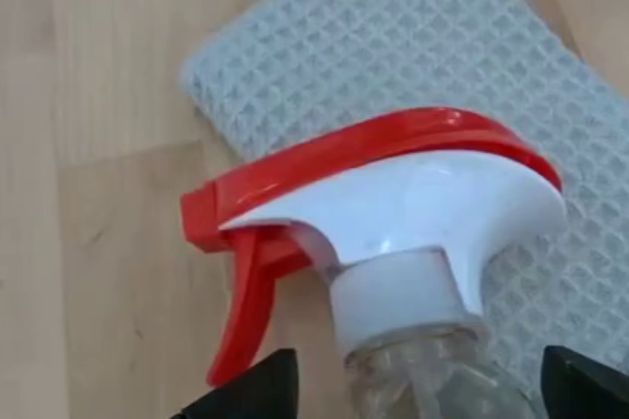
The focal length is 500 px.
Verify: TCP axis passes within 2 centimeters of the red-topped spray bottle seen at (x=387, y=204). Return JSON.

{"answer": false}

